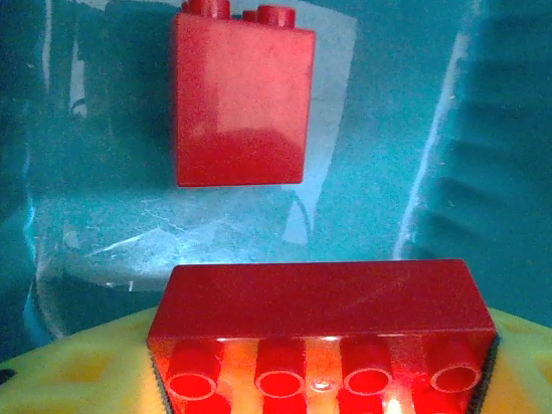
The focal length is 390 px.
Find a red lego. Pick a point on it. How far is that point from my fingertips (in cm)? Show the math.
Where the fingertips would meet: at (322, 330), depth ≈ 9.3 cm
Red lego: at (242, 71), depth ≈ 8.8 cm
Ahead = object depth − fingertip depth = 8.8 − 9.3 = -0.5 cm
Right of the fingertips ≈ -1.8 cm
Down from the fingertips ≈ -6.0 cm
Straight-line distance = √(ahead² + right² + down²) = √((-0.5)² + (-1.8)² + (-6.0)²) = 6.3 cm
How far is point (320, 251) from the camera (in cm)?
15.1
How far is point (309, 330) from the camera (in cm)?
6.9
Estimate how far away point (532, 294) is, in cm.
12.3
